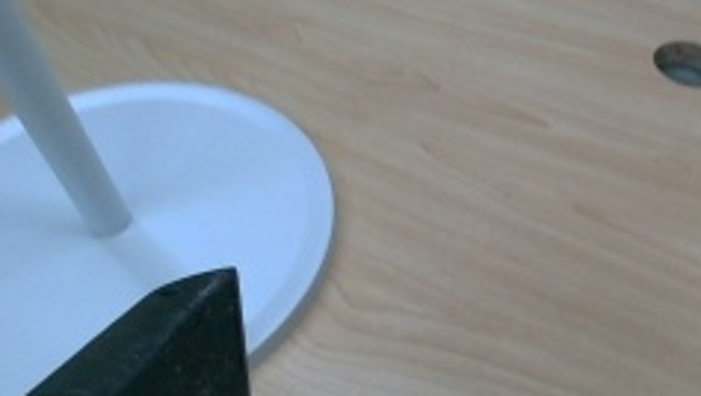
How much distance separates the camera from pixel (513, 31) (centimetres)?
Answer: The distance from the camera to pixel (513, 31) is 43.3 centimetres.
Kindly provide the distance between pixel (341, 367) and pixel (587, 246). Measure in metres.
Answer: Straight-line distance, pixel (341, 367) to pixel (587, 246): 0.135 metres.
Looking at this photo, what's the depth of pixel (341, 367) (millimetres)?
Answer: Pixel (341, 367) sits 275 millimetres from the camera.
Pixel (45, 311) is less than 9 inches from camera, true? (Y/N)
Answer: N
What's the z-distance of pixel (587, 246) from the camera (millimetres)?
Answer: In camera coordinates, pixel (587, 246) has a depth of 307 millimetres.
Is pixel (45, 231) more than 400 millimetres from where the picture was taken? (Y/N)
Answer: N
